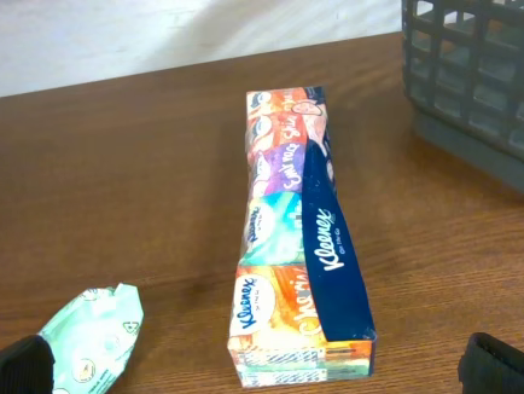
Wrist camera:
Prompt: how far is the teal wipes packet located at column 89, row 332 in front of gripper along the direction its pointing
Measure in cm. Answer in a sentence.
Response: In the pointing direction, the distance still to close between the jaws and the teal wipes packet located at column 89, row 332 is 10.5cm.

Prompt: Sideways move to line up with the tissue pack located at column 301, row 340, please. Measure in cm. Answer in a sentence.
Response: To line the gripper up with the tissue pack located at column 301, row 340, it needs to move 1.5cm right.

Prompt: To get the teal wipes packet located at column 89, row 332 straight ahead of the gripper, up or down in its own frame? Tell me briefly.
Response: Go down.

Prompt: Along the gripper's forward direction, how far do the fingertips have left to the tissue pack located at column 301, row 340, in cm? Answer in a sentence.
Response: The along-axis distance from the fingertips to the tissue pack located at column 301, row 340 works out to 7.7cm.

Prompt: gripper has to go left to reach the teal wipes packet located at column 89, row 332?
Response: yes

